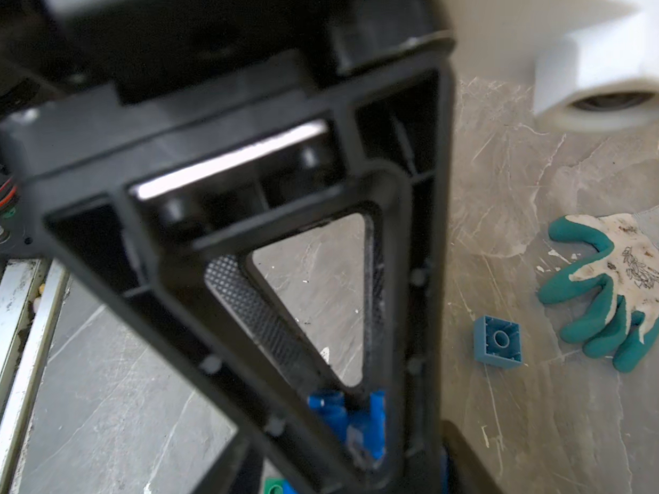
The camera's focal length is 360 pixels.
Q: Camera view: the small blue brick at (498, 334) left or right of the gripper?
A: Right, I think.
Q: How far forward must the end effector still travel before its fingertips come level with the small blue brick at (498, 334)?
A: 17.4 cm in the pointing direction.
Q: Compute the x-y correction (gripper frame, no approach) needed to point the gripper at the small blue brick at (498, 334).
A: Shift 12.9 cm right and 11.5 cm down.
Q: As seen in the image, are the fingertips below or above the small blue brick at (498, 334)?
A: In the image, the fingertips are below the small blue brick at (498, 334).
